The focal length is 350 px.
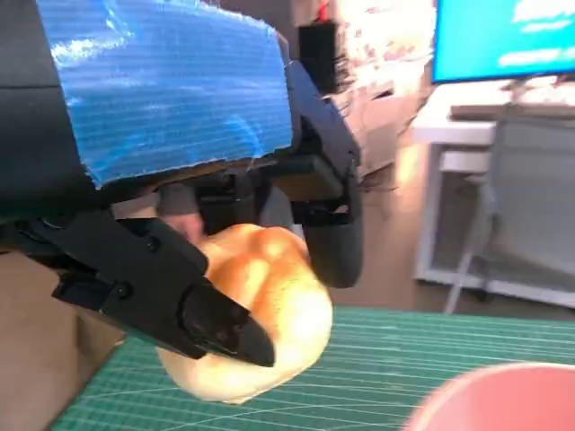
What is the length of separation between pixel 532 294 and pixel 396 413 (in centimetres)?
152.3

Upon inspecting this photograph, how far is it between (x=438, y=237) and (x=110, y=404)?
1367 millimetres

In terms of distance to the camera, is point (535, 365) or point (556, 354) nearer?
point (535, 365)

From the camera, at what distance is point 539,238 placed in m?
0.913

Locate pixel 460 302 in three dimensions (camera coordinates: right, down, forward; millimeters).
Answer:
(754, 366, 1516)

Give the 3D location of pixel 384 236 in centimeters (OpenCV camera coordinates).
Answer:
(59.2, 11.3, 211.6)

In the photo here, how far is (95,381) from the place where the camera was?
0.312 meters

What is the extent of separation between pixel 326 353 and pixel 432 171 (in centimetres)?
111.0

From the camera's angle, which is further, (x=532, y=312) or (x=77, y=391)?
(x=532, y=312)

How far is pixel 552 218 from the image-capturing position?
0.874 meters

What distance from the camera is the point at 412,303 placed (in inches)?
59.81

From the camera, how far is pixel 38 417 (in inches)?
10.78

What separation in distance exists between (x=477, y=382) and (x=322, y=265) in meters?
0.125

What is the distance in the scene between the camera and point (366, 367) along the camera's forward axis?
0.315 metres

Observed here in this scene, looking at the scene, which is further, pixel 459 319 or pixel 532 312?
pixel 532 312

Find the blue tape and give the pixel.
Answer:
[166, 85]

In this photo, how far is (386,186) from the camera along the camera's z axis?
2759 mm

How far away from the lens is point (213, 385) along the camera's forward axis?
0.120 meters
